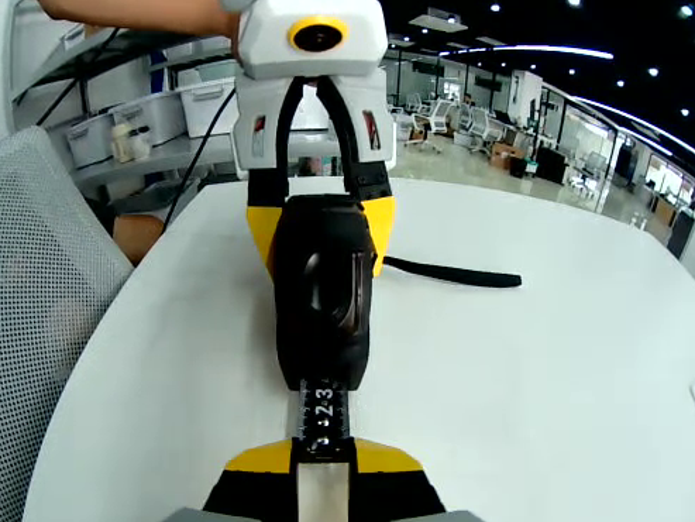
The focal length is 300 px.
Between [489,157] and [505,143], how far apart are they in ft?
1.422

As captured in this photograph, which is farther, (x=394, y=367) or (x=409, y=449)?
(x=394, y=367)

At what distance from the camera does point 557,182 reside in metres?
3.912

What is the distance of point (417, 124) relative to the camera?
13.237 ft

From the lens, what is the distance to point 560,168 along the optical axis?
376.5 cm

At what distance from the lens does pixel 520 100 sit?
4.258 meters

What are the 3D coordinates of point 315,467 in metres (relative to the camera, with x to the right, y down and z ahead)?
(-0.014, 0.096, 0.115)

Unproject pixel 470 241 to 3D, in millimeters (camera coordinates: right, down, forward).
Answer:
(134, -23, 308)

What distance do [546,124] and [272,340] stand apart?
5.865 meters

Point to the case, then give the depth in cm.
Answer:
(324, 282), 12.1 cm

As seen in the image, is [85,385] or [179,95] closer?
[85,385]

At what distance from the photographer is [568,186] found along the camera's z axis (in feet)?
12.852

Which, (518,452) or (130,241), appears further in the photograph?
(130,241)

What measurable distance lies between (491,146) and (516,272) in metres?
4.669

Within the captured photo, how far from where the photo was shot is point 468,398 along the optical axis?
0.493ft

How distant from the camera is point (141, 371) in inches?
5.80

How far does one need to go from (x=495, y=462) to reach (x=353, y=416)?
8.3cm

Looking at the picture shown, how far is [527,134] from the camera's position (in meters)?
3.812
